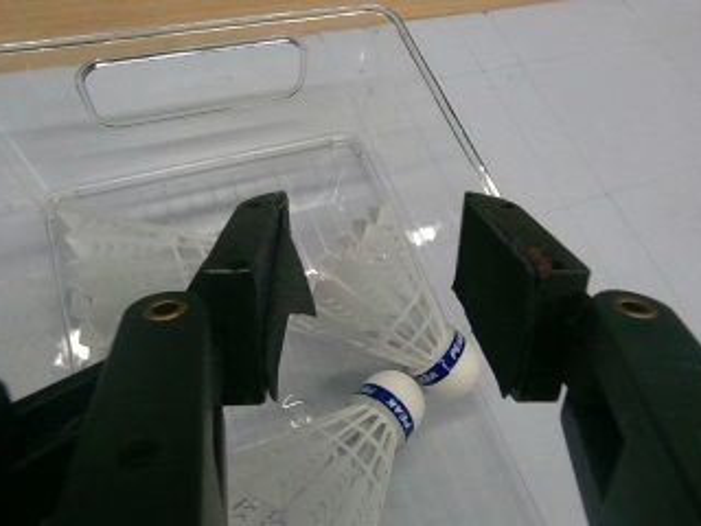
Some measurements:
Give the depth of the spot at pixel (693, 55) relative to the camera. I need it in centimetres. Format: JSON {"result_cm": 34.1}
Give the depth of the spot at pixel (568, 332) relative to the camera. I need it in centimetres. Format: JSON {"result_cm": 8.1}
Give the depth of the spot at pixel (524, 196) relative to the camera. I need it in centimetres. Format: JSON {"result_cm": 26.0}
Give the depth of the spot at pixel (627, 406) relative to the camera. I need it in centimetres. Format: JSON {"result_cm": 6.1}
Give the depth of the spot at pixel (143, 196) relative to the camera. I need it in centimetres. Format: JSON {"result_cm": 22.0}
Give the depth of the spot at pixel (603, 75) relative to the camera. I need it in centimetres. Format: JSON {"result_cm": 31.5}
